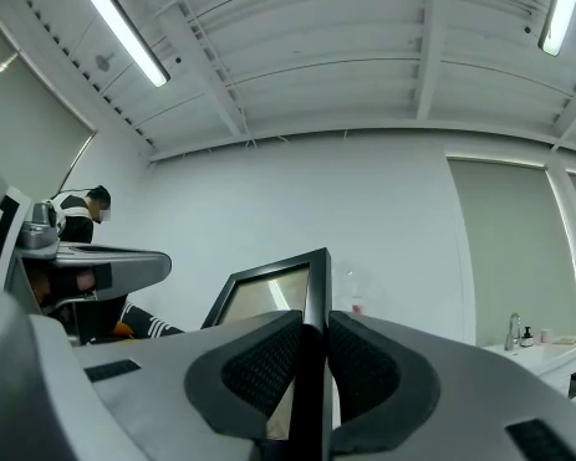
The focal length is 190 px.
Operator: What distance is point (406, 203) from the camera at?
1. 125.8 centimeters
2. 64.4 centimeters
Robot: 1
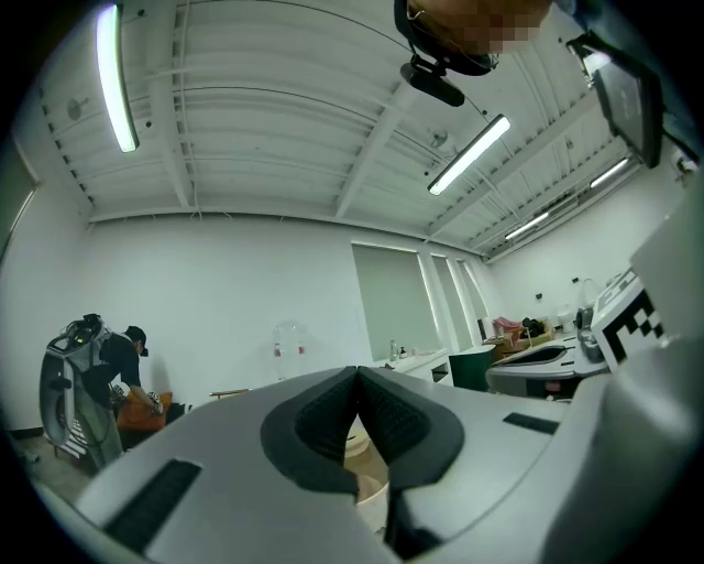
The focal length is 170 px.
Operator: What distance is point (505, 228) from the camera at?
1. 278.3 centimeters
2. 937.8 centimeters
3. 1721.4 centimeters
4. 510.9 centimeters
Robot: 1
